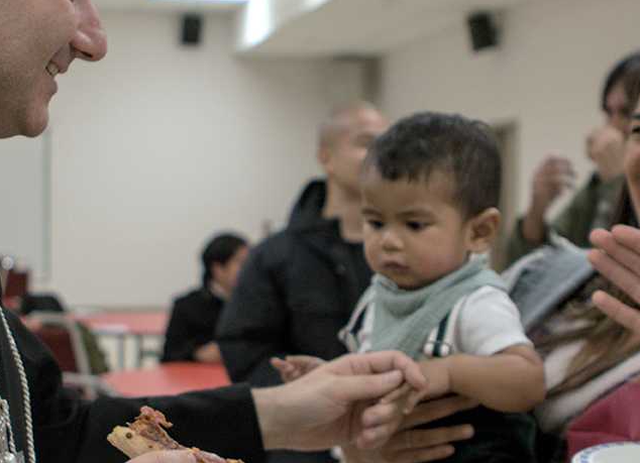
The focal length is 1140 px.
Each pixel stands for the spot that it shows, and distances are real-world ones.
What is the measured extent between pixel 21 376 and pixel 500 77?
9.71m

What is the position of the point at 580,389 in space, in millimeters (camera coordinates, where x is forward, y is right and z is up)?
(1808, 417, -253)

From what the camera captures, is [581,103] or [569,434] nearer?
[569,434]

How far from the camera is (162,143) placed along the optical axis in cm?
1446

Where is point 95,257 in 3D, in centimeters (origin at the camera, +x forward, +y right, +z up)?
(1431, -279, -32)

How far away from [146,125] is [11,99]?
13.2 metres

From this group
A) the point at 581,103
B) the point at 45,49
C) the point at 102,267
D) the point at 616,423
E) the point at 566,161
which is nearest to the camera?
the point at 45,49

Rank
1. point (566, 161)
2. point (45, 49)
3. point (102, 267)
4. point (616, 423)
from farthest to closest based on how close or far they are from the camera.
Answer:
point (102, 267) → point (566, 161) → point (616, 423) → point (45, 49)

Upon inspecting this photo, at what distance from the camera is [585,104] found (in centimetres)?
914

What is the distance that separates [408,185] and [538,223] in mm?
2892

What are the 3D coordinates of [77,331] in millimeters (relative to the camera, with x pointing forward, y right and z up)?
(5690, -1193, -489)

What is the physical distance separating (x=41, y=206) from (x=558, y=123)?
706 centimetres

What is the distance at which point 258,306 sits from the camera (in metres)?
3.44

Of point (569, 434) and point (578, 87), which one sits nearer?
point (569, 434)

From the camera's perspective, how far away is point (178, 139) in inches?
572

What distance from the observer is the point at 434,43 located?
41.0ft

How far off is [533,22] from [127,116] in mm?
6003

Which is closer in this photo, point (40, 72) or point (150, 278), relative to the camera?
point (40, 72)

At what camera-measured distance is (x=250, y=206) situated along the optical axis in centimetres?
1479

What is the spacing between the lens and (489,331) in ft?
6.08

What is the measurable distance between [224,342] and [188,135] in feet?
37.0

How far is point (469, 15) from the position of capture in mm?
11040

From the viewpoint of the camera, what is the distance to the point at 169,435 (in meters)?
1.57
